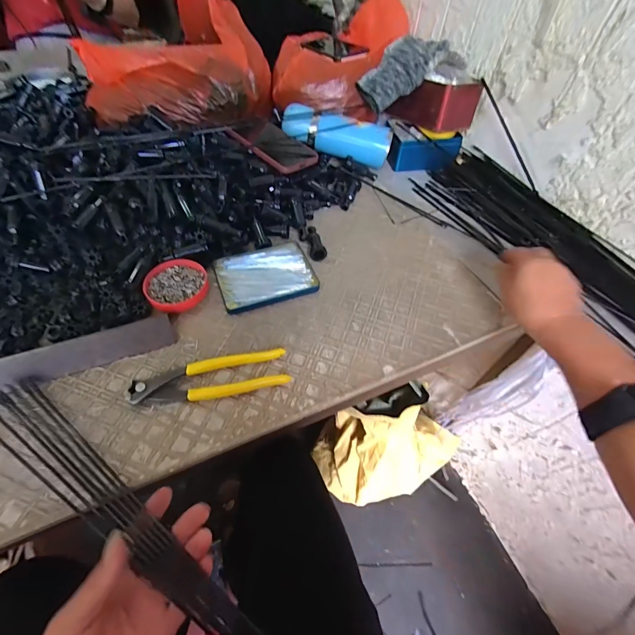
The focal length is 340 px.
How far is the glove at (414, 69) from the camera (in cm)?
60.3
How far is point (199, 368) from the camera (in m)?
0.360
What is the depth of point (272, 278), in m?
0.462
